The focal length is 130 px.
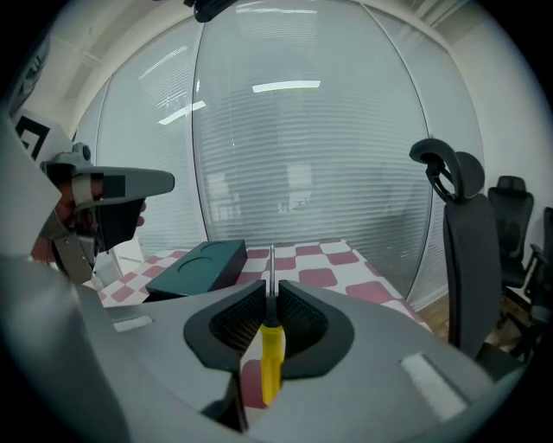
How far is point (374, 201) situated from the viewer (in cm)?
43.8

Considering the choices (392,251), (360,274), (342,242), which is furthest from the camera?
(392,251)

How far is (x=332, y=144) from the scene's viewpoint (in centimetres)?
40.2

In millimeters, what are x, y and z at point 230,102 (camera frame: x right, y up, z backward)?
(-173, 438, -377)

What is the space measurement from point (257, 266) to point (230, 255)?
0.094m

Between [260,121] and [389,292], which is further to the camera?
[260,121]

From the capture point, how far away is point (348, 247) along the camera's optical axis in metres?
0.387

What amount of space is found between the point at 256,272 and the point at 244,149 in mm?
399

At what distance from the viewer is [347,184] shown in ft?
1.415

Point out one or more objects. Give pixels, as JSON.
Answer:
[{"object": "screwdriver", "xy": [270, 359]}]

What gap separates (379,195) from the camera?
43.1 cm

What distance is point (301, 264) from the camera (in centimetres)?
33.7

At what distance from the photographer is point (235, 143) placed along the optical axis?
0.416 metres

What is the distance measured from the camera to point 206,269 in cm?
23.2

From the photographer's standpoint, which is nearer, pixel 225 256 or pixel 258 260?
pixel 225 256

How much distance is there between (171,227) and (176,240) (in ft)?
0.212

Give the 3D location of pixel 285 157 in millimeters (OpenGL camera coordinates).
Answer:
(31, 211, -422)

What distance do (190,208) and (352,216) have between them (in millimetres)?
641
